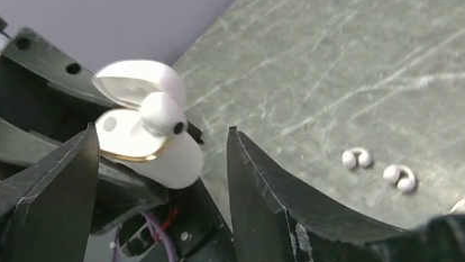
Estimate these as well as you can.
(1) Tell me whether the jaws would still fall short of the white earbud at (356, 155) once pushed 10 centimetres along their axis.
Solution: Yes.
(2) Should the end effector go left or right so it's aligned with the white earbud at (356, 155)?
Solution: right
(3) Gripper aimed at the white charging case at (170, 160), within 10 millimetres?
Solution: No.
